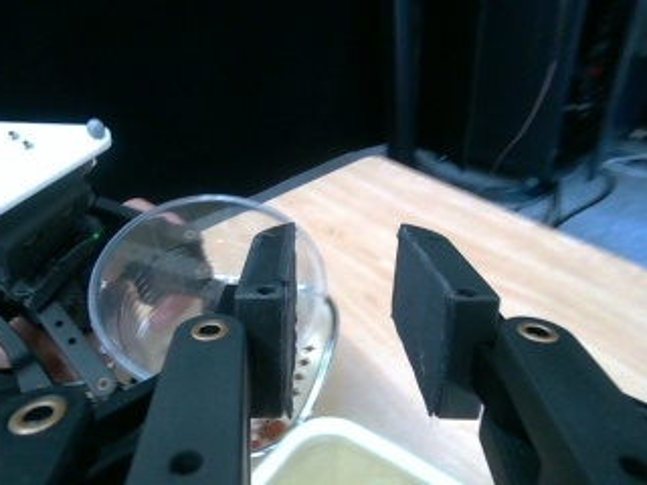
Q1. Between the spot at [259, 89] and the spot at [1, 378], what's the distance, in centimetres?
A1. My estimate is 127.9 centimetres.

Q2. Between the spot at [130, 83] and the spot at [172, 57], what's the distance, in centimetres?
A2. My estimate is 13.9 centimetres.

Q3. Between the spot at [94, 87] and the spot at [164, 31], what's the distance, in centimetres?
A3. My estimate is 24.1 centimetres.

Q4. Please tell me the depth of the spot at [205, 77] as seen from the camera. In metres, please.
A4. The depth is 1.271 metres.

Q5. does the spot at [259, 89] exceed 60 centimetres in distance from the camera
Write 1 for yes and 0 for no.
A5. 1

